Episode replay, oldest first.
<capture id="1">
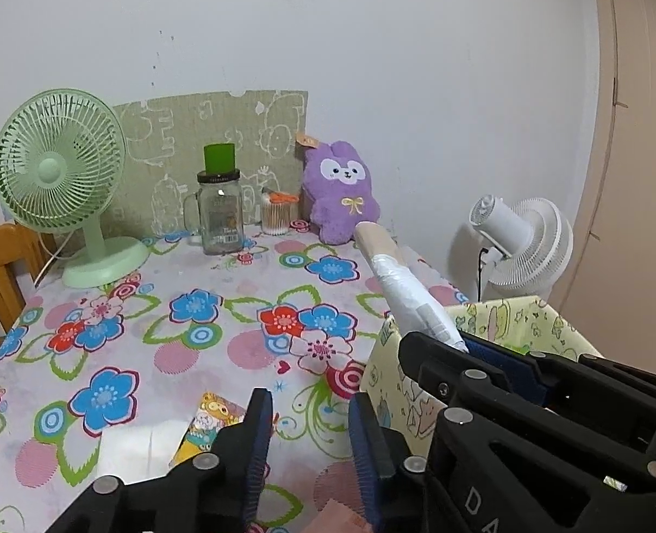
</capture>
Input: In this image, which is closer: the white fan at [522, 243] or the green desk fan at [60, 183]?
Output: the green desk fan
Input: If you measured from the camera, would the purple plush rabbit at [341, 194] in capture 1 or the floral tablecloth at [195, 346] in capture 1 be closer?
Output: the floral tablecloth
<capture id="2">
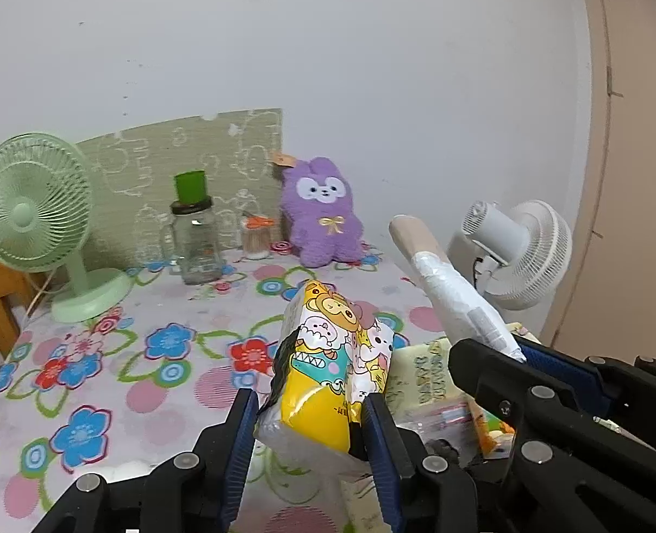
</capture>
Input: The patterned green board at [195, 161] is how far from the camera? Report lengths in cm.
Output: approx. 59.5 centimetres
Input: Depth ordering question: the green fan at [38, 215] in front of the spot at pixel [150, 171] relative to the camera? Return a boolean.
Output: true
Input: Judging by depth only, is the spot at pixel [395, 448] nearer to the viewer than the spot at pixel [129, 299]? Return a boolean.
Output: true
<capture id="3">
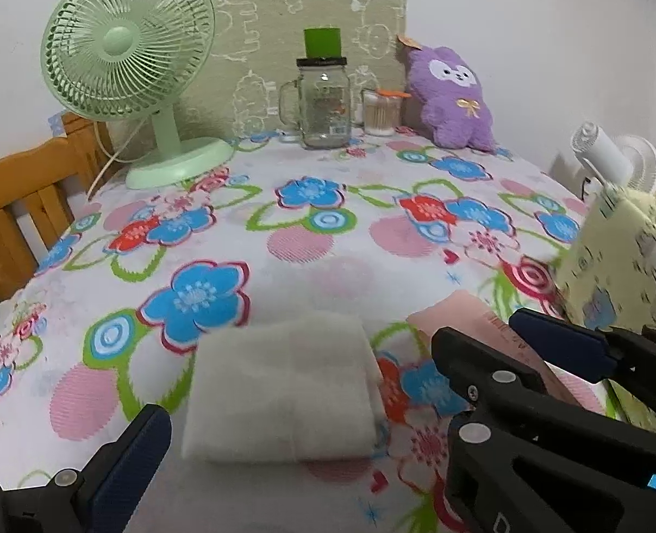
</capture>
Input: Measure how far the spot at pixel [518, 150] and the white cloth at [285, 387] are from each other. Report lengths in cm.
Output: approx. 80.5 centimetres
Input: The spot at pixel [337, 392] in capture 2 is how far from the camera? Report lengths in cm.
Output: approx. 10.7 centimetres
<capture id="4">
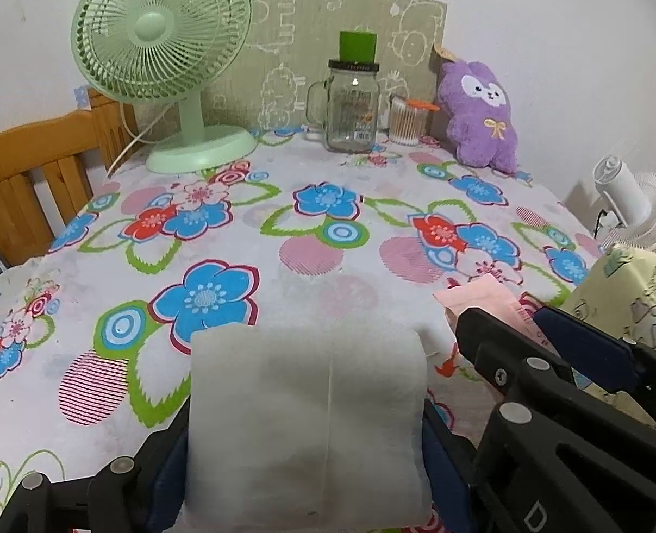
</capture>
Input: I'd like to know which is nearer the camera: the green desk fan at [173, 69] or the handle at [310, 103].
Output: the green desk fan
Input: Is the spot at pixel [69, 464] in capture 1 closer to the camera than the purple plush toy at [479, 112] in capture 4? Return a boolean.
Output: true
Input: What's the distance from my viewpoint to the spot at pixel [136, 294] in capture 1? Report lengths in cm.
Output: approx. 43.6 centimetres
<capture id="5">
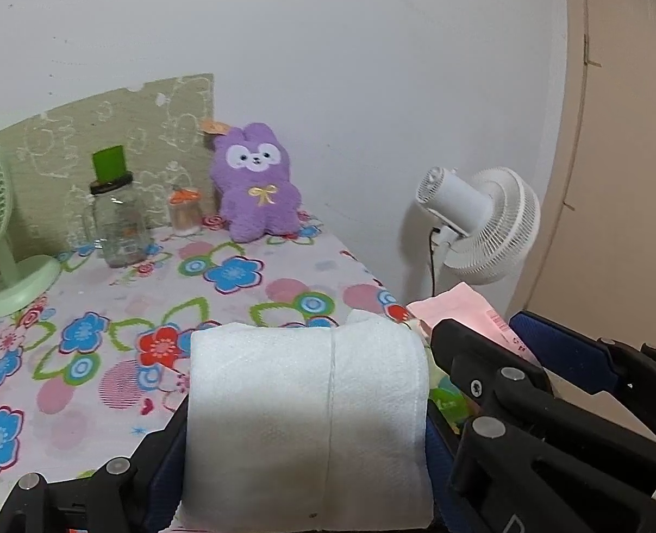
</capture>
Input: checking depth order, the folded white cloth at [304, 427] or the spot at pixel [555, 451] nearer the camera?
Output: the spot at pixel [555, 451]
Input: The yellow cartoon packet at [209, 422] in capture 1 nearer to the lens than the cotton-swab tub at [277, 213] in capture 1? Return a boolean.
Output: true
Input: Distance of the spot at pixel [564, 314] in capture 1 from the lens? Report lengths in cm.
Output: approx. 109.9 centimetres
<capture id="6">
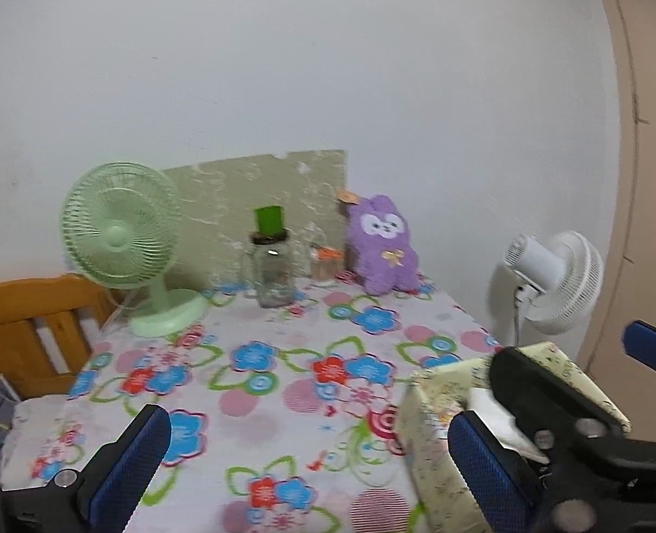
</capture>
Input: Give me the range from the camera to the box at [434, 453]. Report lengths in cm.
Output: approx. 22.5 centimetres
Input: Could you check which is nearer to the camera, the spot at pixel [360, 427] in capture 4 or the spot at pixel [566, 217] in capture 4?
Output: the spot at pixel [360, 427] in capture 4
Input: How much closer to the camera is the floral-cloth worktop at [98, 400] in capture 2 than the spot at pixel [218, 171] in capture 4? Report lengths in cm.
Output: 12.1 centimetres
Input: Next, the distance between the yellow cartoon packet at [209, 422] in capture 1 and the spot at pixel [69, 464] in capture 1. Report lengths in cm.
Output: approx. 15.3 centimetres
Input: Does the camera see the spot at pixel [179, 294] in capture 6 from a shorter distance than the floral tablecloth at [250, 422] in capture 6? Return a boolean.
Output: false
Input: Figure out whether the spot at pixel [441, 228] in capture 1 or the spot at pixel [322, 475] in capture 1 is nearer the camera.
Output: the spot at pixel [322, 475] in capture 1
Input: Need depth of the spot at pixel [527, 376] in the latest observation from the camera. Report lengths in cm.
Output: approx. 8.0 centimetres
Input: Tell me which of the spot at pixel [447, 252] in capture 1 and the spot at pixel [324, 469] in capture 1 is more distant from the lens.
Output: the spot at pixel [447, 252] in capture 1
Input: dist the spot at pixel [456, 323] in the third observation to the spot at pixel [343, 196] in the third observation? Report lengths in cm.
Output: approx. 23.0 centimetres
